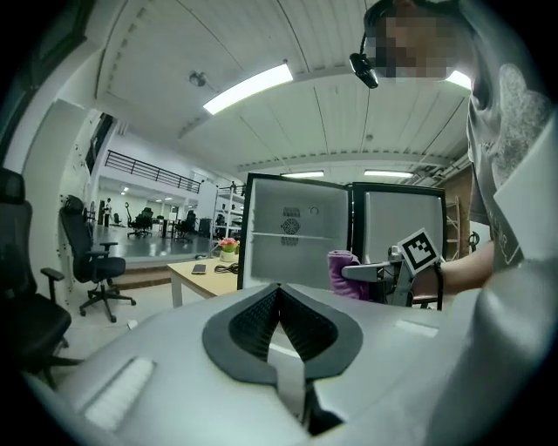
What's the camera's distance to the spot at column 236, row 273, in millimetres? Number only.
735
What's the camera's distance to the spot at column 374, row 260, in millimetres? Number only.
392
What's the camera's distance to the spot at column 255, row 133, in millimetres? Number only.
2283
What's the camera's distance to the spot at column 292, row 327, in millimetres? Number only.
85
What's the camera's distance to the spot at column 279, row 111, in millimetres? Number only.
1702
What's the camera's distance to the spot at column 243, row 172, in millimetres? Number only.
3690
